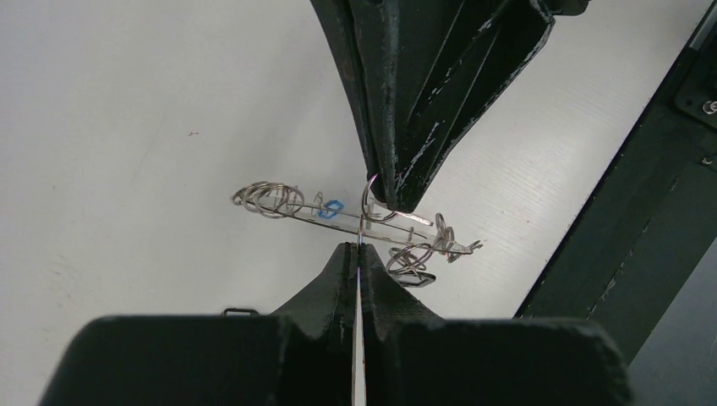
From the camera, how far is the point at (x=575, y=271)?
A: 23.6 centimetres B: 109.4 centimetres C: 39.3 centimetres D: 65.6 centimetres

C

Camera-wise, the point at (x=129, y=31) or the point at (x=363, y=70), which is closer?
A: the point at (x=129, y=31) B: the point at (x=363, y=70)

B

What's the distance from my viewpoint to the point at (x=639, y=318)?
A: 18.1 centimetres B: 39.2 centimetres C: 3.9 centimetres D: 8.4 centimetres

B

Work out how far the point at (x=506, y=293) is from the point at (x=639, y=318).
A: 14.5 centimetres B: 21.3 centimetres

A

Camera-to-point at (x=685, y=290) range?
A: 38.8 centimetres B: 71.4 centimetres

A

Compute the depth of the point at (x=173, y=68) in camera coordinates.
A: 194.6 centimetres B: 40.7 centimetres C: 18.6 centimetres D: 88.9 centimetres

B

